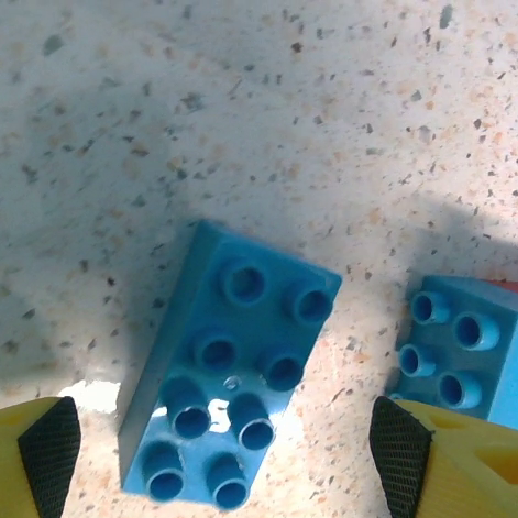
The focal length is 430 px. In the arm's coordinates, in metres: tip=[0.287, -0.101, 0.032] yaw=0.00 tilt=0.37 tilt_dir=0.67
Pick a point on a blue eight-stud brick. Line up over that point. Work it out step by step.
Blue eight-stud brick: pixel (226, 368)
Spot straight below the gripper: (215, 400)
Offset right in the image ~ 0.001 m
Offset up in the image ~ 0.010 m
Image right, in the arm's axes = (cos(yaw), sin(yaw)) = (cos(0.00), sin(0.00)) = (1.000, 0.000)
Image up, in the arm's axes = (-sin(yaw), cos(yaw)) = (0.000, 1.000)
Move = offset right * image right + offset up * image up = 0.001 * (1.000, 0.000) + 0.010 * (0.000, 1.000) = (0.001, 0.010) m
Goal = tip + move = (0.287, -0.101) + (0.001, 0.010) = (0.288, -0.091) m
Distance to move = sqrt(0.001**2 + 0.010**2) = 0.010 m
Already lined up (within 0.02 m)? 0.010 < 0.02, so yes
